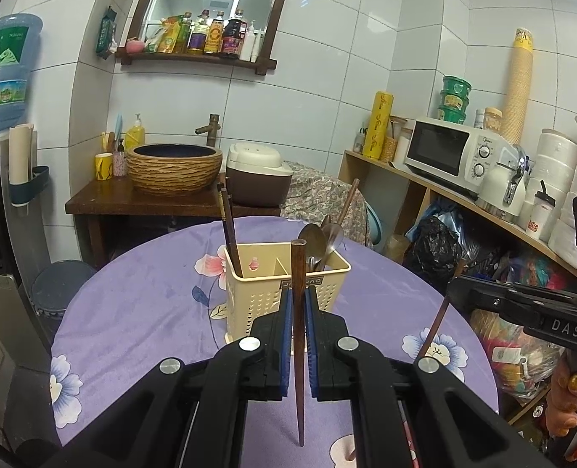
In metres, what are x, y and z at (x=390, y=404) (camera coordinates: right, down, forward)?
(0.025, 0.044, 0.052)

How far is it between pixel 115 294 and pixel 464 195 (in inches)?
42.25

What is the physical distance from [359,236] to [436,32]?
1168 millimetres

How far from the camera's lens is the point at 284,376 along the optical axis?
0.070 metres

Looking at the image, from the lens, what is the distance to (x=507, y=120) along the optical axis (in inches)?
28.10

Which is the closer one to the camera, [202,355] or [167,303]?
[202,355]

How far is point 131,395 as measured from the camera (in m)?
0.052

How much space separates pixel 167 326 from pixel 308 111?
1.215m

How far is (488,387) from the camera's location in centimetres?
28.8

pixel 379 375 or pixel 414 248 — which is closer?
pixel 379 375

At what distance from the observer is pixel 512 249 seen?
0.606 meters

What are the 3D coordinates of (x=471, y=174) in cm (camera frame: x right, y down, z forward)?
(66.8, -21.5, 75.7)

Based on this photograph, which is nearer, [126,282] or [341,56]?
[126,282]

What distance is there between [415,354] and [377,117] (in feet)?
3.730

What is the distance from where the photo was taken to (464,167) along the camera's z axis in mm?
776

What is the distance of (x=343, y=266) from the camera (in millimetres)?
316

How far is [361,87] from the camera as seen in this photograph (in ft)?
4.088
